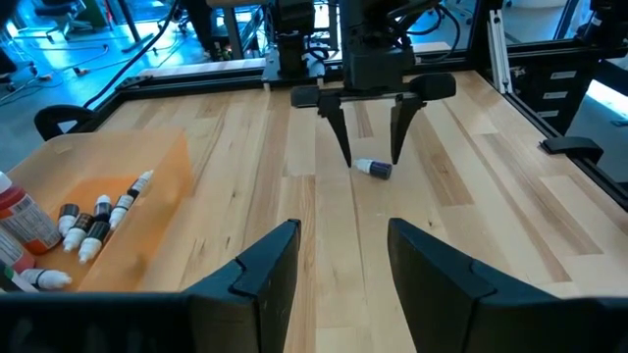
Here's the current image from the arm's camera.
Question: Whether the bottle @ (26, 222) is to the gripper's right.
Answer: no

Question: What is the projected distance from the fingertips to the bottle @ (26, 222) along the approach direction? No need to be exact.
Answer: Roughly 19 centimetres ahead of the tips.

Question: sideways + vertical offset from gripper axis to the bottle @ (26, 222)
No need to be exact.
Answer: Shift 31 centimetres left and 10 centimetres down.

